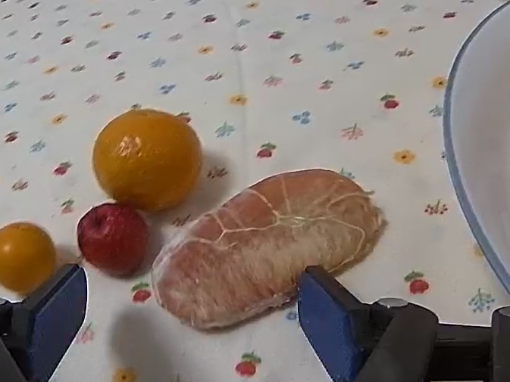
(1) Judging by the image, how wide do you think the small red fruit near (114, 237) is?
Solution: 0.025 metres
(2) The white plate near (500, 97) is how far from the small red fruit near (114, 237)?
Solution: 0.137 metres
